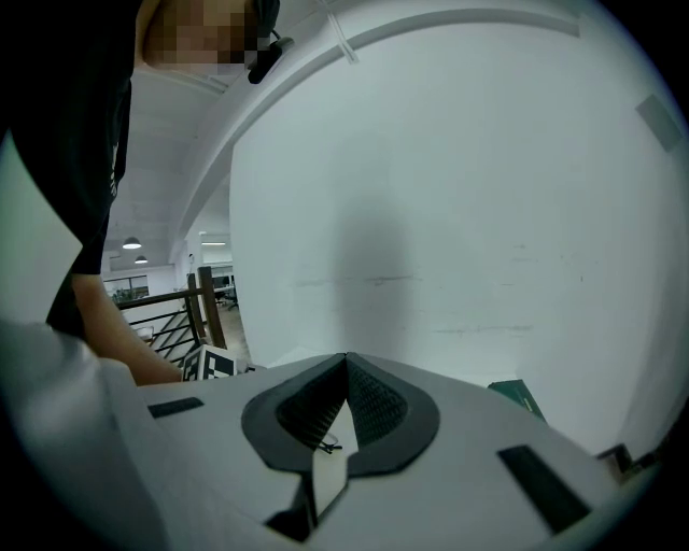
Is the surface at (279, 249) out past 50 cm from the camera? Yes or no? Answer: Yes
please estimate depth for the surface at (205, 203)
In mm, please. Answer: ~1702 mm
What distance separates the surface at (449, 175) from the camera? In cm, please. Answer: ~33.5 cm
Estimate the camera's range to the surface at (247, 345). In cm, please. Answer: ~244.6 cm
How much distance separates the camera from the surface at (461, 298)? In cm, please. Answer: ~35.5 cm
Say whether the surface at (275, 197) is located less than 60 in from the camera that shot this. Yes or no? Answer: Yes
